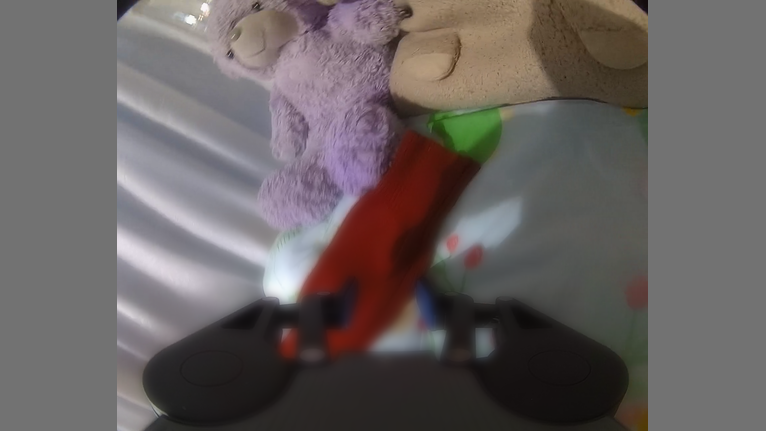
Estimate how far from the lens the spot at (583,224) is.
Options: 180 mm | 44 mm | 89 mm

89 mm

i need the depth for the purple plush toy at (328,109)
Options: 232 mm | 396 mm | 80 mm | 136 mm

232 mm

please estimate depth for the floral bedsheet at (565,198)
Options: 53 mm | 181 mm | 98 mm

98 mm

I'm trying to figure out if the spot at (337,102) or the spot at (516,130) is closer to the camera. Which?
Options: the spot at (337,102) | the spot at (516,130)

the spot at (516,130)

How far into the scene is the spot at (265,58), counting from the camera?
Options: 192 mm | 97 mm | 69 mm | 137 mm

192 mm

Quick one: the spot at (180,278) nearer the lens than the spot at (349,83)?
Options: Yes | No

No

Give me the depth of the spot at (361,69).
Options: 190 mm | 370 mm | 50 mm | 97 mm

190 mm

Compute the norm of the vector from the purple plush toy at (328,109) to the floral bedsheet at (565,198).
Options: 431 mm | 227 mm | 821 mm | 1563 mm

227 mm

